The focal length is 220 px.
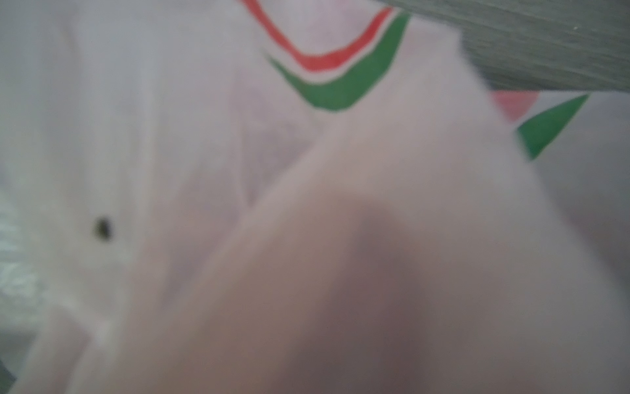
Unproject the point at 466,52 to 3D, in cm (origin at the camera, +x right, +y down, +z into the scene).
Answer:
(9.6, -8.0, 12.8)

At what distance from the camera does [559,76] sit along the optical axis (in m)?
0.123

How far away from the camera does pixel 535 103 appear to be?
12.1 cm

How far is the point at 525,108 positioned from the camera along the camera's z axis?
0.120 meters

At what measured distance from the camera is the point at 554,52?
4.89 inches

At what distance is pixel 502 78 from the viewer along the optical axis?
12.6 centimetres

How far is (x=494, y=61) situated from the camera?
0.127m

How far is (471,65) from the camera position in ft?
0.418

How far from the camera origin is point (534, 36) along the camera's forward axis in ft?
0.414

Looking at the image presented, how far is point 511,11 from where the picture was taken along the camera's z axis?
128mm

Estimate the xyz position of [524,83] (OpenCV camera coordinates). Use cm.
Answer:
(12.6, -6.1, 12.4)

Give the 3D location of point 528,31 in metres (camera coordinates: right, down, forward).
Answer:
(0.130, -0.090, 0.127)
